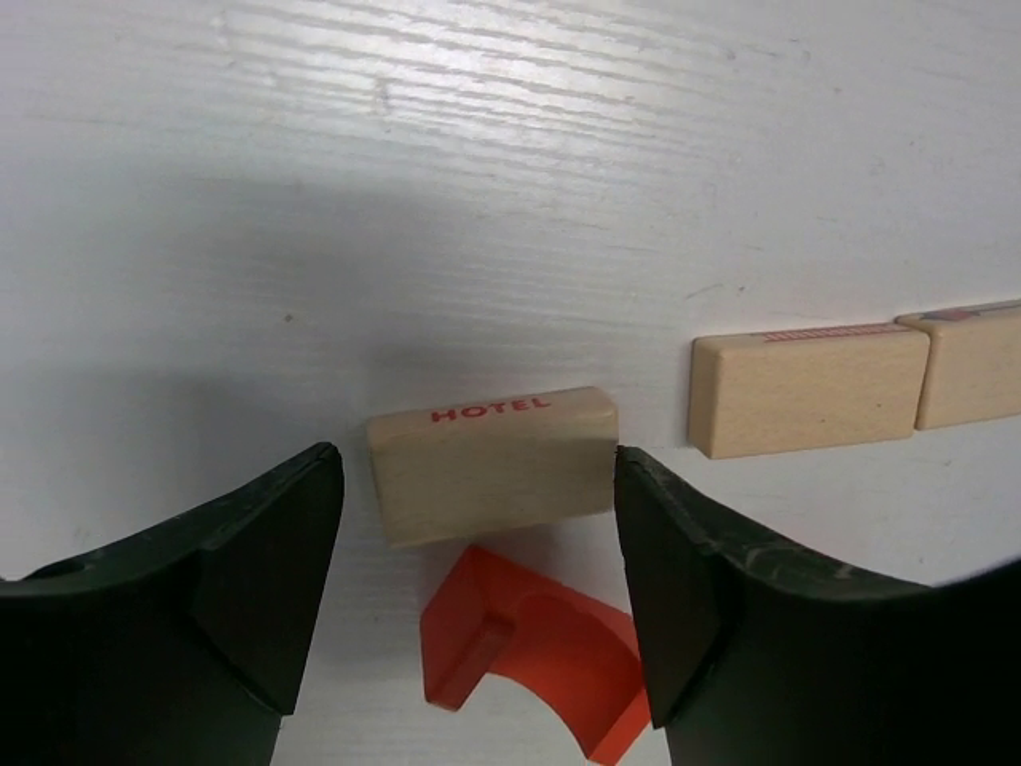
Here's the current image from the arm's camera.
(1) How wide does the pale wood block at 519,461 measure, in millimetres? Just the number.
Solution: 32
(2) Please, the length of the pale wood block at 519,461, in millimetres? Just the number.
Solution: 57
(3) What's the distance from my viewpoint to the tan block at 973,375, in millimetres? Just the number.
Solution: 164
